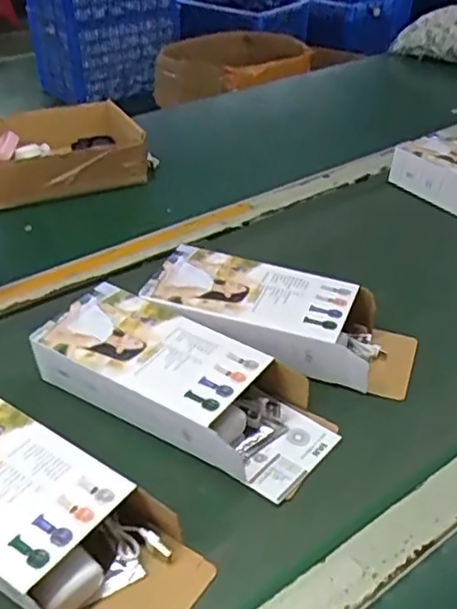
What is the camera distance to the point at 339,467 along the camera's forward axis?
0.51 m

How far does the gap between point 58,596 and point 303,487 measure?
193 millimetres

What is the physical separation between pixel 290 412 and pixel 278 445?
3.6cm

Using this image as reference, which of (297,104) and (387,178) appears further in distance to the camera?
(297,104)

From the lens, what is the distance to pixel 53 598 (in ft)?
1.28

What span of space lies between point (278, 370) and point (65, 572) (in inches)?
9.11

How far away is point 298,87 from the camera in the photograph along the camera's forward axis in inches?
41.44

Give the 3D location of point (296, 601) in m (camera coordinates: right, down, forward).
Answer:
(0.044, 0.194, 0.408)

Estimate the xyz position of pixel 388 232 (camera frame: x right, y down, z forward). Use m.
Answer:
(0.215, -0.096, 0.868)

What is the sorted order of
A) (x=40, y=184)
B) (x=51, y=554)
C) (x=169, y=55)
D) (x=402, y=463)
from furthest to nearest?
1. (x=169, y=55)
2. (x=40, y=184)
3. (x=402, y=463)
4. (x=51, y=554)

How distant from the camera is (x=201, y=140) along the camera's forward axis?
1.13 meters

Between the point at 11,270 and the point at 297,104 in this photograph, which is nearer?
the point at 11,270

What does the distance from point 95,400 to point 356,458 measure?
0.23m

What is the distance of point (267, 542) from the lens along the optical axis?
17.55 inches

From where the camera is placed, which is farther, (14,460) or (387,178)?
(387,178)

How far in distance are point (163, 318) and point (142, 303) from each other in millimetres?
26

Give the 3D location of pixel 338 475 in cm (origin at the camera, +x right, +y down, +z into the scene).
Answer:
(8.7, 13.5, 49.8)

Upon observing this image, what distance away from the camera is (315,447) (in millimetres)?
520

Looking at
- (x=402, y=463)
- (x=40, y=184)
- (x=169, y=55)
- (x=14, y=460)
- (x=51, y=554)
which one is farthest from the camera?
(x=169, y=55)

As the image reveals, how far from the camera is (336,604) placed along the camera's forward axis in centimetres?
40.7

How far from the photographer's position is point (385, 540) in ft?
1.45

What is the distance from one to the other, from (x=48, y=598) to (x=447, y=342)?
68.5 centimetres

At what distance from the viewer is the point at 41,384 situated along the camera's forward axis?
0.59 meters
